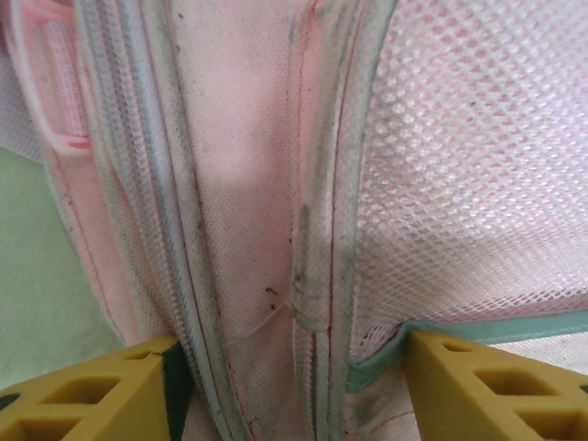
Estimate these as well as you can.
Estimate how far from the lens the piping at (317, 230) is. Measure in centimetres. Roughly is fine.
8cm
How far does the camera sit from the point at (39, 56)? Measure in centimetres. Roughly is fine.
8cm
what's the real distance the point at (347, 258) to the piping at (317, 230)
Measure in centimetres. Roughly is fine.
1cm
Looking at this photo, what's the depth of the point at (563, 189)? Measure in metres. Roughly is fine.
0.08m
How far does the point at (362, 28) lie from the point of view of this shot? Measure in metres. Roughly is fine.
0.06m
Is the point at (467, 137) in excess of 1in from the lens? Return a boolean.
True
